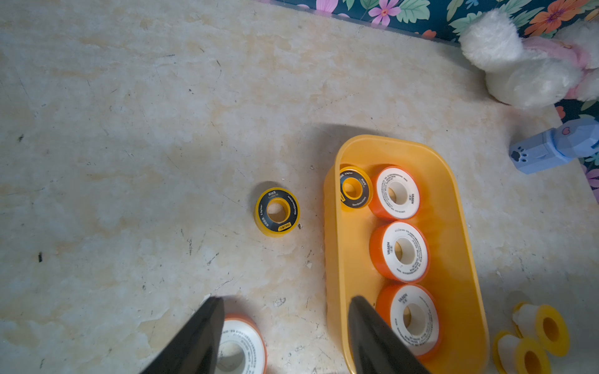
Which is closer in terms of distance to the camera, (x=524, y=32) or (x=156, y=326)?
(x=156, y=326)

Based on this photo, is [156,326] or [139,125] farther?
[139,125]

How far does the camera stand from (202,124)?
0.278 meters

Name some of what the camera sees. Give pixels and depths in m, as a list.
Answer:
- yellow storage box (453, 246): 0.248 m

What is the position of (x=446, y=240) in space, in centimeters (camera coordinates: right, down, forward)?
(19.0, 6.1, 25.7)

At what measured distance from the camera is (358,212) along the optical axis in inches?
11.32

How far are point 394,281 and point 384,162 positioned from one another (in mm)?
149

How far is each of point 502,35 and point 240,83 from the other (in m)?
0.441

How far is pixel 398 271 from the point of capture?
25.0 centimetres

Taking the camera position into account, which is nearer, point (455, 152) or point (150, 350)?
point (150, 350)

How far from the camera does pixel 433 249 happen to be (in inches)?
10.66

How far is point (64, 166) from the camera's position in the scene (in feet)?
0.753

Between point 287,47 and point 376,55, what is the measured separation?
0.173 metres

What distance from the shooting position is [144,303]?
21.1cm

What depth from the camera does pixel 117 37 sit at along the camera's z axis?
28.8 cm

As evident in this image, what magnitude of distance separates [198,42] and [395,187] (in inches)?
13.80

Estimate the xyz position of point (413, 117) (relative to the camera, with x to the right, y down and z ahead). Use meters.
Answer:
(0.215, -0.115, 0.368)

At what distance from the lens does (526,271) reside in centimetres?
32.9
